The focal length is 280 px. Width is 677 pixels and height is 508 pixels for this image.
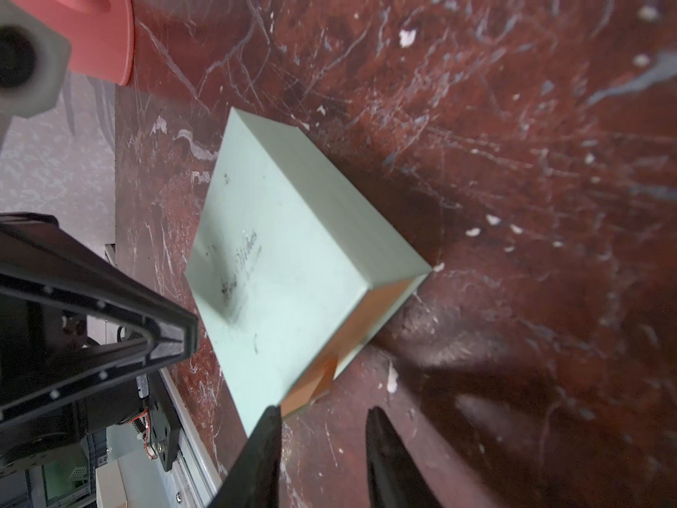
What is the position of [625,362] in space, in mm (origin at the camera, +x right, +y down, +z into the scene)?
(65, 23, 69)

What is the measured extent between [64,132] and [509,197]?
2.043 ft

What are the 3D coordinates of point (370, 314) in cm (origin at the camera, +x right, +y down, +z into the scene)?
(1.0, 1.8, 9.0)

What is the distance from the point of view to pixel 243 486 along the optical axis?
0.06 meters

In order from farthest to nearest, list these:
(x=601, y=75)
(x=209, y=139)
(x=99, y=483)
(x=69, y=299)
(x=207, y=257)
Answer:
(x=99, y=483) → (x=209, y=139) → (x=207, y=257) → (x=69, y=299) → (x=601, y=75)

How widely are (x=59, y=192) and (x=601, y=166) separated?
0.66 metres

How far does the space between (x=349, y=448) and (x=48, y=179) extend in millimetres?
604

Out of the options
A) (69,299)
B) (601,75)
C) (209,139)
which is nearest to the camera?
(601,75)

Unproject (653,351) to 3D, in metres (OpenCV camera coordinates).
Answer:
(0.068, 0.020, 0.067)

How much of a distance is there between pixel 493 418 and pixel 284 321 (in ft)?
0.23

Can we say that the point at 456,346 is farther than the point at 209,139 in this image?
No

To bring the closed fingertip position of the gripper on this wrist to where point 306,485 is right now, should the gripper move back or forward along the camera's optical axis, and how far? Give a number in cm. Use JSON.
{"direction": "forward", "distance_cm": 5.5}

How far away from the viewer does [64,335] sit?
0.385ft

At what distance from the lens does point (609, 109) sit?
2.70 inches

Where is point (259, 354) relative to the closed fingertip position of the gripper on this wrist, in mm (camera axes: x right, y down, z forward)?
(-25, -16, 11)

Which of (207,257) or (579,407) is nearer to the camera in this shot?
(579,407)

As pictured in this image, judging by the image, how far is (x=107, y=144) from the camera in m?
0.47

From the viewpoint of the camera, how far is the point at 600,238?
0.07 m

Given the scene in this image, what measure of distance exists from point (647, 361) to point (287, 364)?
90mm

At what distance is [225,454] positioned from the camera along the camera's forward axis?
21.6 centimetres

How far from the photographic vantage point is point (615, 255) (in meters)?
0.07

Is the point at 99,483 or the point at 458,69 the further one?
the point at 99,483

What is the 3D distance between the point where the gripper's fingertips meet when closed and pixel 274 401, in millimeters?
19

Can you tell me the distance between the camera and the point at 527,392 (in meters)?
0.08

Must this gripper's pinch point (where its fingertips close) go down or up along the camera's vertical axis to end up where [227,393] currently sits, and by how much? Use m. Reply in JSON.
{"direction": "down", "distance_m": 0.045}

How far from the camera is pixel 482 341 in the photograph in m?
0.09
